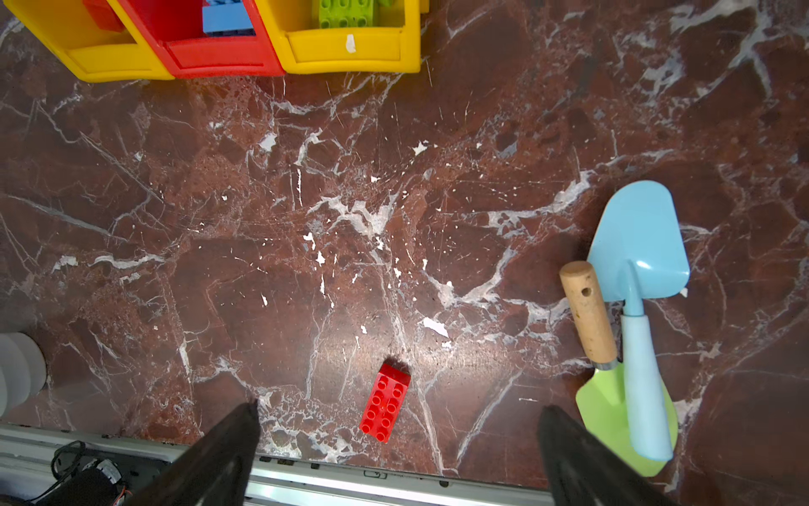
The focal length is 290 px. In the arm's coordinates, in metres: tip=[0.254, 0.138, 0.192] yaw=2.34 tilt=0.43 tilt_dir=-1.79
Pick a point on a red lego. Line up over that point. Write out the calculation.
Red lego: at (392, 383)
Where the gripper would land: (438, 288)
Gap right in the picture ≈ -0.042 m
Gap up in the picture ≈ -0.086 m
Picture right, in the arm's axes = (cos(yaw), sin(yaw)) = (cos(2.34), sin(2.34)) = (-0.696, 0.718)
Picture up, in the arm's axes = (-sin(yaw), cos(yaw)) = (-0.718, -0.696)
Move = gap right × picture right + gap up × picture up = -0.042 × (-0.696, 0.718) + (-0.086) × (-0.718, -0.696) = (0.091, 0.030) m
Goal = tip + move = (0.254, 0.138) + (0.091, 0.030) = (0.345, 0.168) m
Distance to move = √(0.091² + 0.030²) = 0.096 m
Already lined up (within 0.02 m)? 0.096 ≥ 0.02, so no
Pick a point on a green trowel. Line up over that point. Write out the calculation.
Green trowel: at (599, 397)
Where the gripper would land: (438, 288)
Gap right in the picture ≈ 0.139 m
Gap up in the picture ≈ -0.081 m
Picture right, in the arm's axes = (cos(yaw), sin(yaw)) = (cos(2.34), sin(2.34)) = (-0.696, 0.718)
Picture up, in the arm's axes = (-sin(yaw), cos(yaw)) = (-0.718, -0.696)
Move = gap right × picture right + gap up × picture up = 0.139 × (-0.696, 0.718) + (-0.081) × (-0.718, -0.696) = (-0.039, 0.156) m
Goal = tip + move = (0.254, 0.138) + (-0.039, 0.156) = (0.215, 0.294) m
Distance to move = √((-0.039)² + 0.156²) = 0.161 m
Already lined up (within 0.02 m)? 0.161 ≥ 0.02, so no
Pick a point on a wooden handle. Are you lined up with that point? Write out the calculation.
Wooden handle: at (579, 281)
Where the gripper would land: (438, 288)
Gap right in the picture ≈ 0.106 m
Gap up in the picture ≈ 0.018 m
Picture right, in the arm's axes = (cos(yaw), sin(yaw)) = (cos(2.34), sin(2.34)) = (-0.696, 0.718)
Picture up, in the arm's axes = (-sin(yaw), cos(yaw)) = (-0.718, -0.696)
Move = gap right × picture right + gap up × picture up = 0.106 × (-0.696, 0.718) + 0.018 × (-0.718, -0.696) = (-0.087, 0.064) m
Goal = tip + move = (0.254, 0.138) + (-0.087, 0.064) = (0.167, 0.202) m
Distance to move = √((-0.087)² + 0.064²) = 0.108 m
Lined up (within 0.02 m)? 0.108 ≥ 0.02, so no
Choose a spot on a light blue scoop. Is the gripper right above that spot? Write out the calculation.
Light blue scoop: at (638, 260)
Where the gripper would land: (438, 288)
Gap right in the picture ≈ 0.157 m
Gap up in the picture ≈ 0.030 m
Picture right, in the arm's axes = (cos(yaw), sin(yaw)) = (cos(2.34), sin(2.34)) = (-0.696, 0.718)
Picture up, in the arm's axes = (-sin(yaw), cos(yaw)) = (-0.718, -0.696)
Move = gap right × picture right + gap up × picture up = 0.157 × (-0.696, 0.718) + 0.030 × (-0.718, -0.696) = (-0.131, 0.092) m
Goal = tip + move = (0.254, 0.138) + (-0.131, 0.092) = (0.123, 0.230) m
Distance to move = √((-0.131)² + 0.092²) = 0.160 m
Lined up (within 0.02 m)? 0.160 ≥ 0.02, so no
